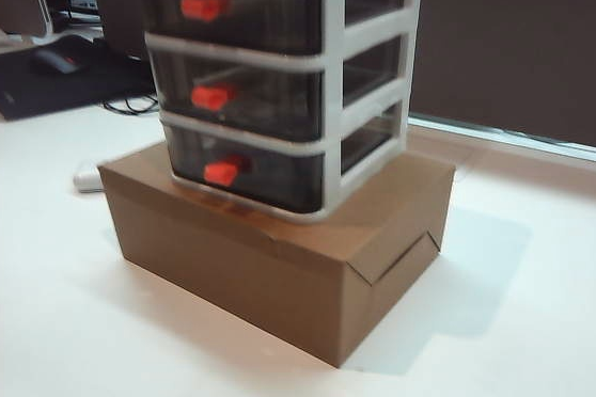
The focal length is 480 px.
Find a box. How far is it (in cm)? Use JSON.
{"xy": [315, 284], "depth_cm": 30.6}
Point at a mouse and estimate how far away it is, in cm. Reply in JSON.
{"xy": [47, 60], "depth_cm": 85.5}
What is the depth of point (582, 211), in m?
0.521
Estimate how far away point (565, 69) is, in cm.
58.2
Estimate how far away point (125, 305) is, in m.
0.387
